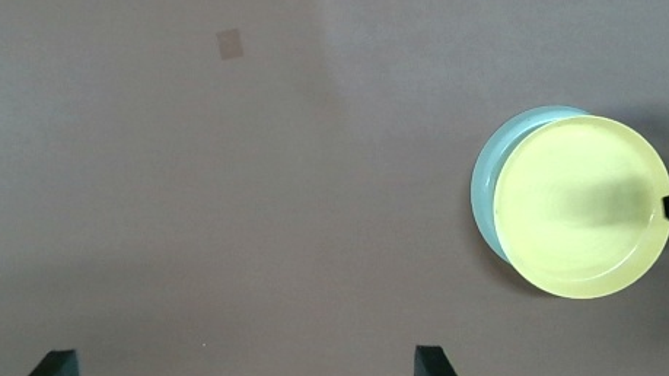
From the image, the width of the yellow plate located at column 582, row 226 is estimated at 16.4 centimetres.
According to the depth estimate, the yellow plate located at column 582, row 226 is 56.2 centimetres from the camera.
